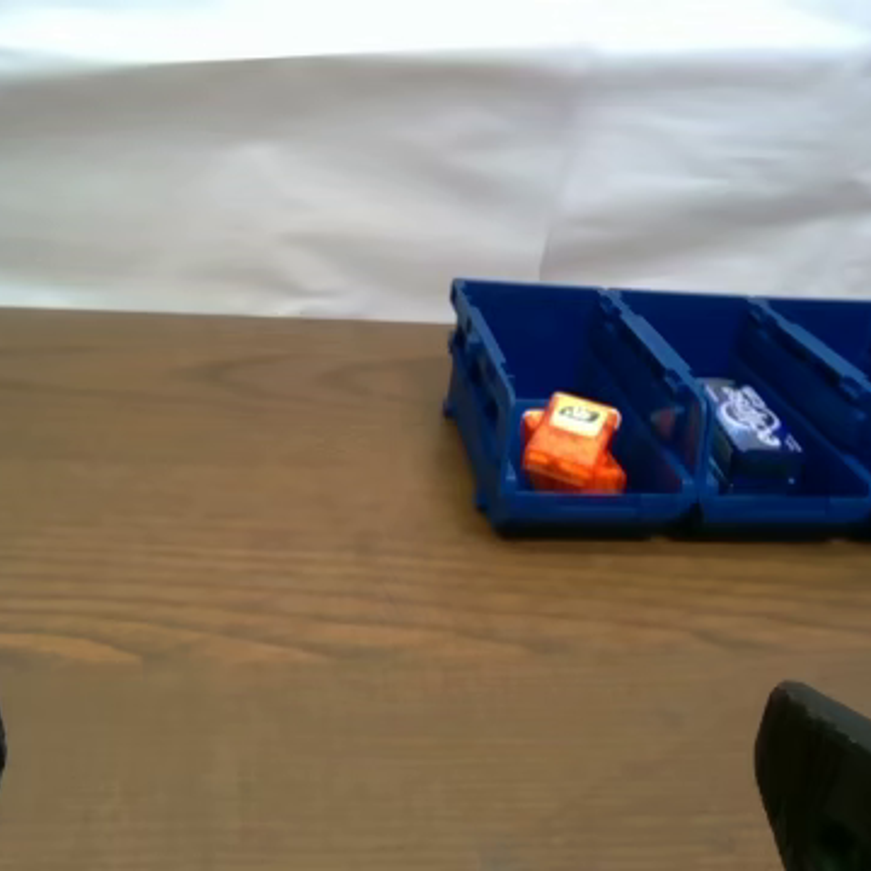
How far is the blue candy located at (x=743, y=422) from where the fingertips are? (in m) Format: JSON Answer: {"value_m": 0.396}
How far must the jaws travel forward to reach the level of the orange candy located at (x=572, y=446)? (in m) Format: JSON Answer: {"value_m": 0.290}
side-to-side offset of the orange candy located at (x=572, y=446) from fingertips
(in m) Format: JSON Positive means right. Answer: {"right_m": 0.087}
